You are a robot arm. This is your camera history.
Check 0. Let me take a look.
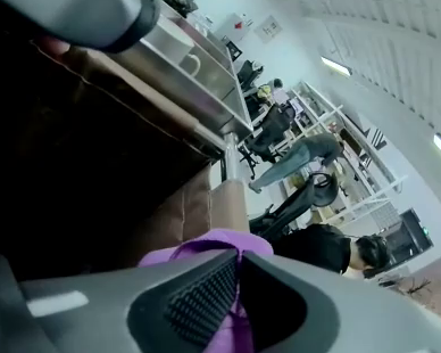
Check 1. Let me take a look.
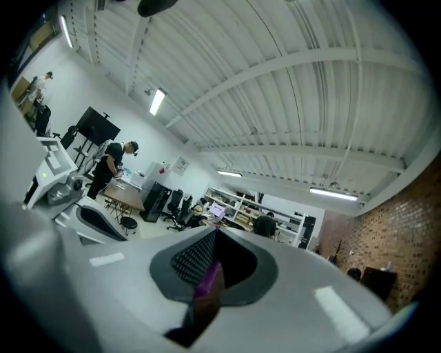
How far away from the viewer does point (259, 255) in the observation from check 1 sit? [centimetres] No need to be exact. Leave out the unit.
6
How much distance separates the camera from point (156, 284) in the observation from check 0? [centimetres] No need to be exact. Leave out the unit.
7
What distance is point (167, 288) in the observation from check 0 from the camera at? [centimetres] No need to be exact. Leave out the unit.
7
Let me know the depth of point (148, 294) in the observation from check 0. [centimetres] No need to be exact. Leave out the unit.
6
